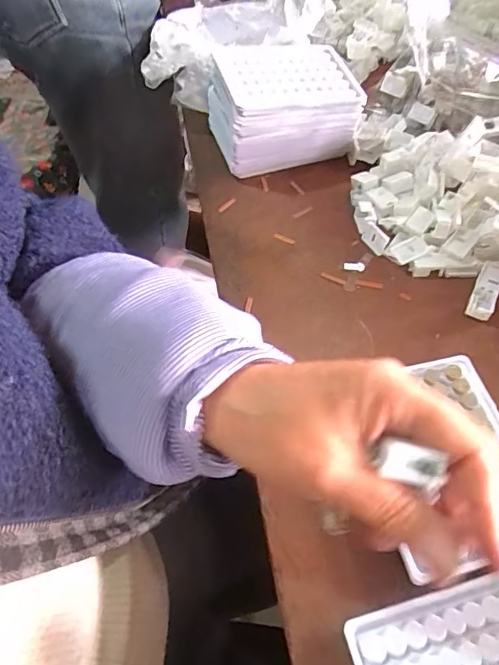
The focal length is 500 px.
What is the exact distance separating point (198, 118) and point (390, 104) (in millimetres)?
216

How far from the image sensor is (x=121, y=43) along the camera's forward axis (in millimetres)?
719

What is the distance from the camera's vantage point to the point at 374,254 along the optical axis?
1.455ft

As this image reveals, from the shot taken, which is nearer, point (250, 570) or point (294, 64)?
point (294, 64)

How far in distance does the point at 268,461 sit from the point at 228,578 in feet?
1.229

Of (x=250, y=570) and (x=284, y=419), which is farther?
(x=250, y=570)

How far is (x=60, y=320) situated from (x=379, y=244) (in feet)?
0.926

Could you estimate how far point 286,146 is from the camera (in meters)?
0.488

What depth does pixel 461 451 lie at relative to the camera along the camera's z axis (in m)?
0.203

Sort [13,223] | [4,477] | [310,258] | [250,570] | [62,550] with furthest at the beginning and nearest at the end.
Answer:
[250,570] → [310,258] → [13,223] → [62,550] → [4,477]

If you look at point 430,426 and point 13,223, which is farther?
point 13,223

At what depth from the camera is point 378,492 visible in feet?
0.674

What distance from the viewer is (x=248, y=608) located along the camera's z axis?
50.5 cm

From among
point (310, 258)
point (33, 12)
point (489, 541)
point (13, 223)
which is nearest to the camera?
point (489, 541)

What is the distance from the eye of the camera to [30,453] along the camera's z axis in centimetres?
23.4

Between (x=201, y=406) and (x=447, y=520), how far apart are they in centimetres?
11.7

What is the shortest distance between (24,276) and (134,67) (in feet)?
1.887

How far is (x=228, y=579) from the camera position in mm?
528

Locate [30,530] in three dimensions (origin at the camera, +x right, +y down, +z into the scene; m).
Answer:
(-0.109, 0.098, 0.249)

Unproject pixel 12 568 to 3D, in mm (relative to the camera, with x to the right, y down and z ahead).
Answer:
(-109, 108, 231)

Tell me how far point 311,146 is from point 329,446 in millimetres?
376

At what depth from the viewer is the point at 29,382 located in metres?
0.232

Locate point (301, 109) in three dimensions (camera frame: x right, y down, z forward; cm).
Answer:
(4.8, -20.7, 45.5)
